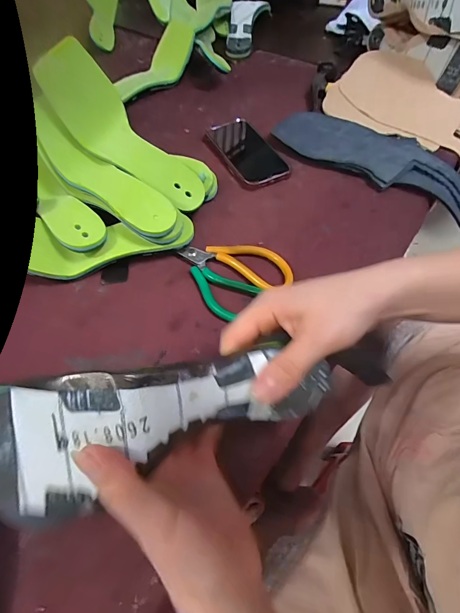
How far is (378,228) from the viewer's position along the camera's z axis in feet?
1.467

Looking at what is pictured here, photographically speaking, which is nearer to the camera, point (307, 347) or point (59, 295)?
point (307, 347)

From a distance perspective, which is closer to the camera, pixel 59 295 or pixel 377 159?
pixel 59 295

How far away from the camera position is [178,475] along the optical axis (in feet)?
0.746

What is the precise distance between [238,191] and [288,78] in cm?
37.4

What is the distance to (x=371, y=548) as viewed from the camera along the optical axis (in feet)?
1.063

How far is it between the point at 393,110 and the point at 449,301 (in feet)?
1.542

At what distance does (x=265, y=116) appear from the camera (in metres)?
0.618

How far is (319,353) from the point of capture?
22.3cm

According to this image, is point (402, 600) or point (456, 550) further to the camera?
point (402, 600)

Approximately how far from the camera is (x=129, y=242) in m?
0.400

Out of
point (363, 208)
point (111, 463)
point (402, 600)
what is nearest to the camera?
point (111, 463)

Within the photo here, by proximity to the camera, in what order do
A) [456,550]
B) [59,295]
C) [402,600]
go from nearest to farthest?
[456,550], [402,600], [59,295]

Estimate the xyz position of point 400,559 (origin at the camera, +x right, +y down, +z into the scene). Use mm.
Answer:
(150, 223, 300)

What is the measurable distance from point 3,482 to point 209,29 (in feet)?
2.763

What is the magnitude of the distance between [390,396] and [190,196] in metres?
0.359

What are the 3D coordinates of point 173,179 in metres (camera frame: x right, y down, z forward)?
(-0.070, -0.157, 0.424)

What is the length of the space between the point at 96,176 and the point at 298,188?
0.262 metres

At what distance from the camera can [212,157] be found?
0.528 metres

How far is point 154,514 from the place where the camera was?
179mm

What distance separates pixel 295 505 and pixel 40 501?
21.82 inches

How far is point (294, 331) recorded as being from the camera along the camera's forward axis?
239 mm

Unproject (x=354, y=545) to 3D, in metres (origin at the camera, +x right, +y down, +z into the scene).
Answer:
(0.122, 0.234, 0.334)
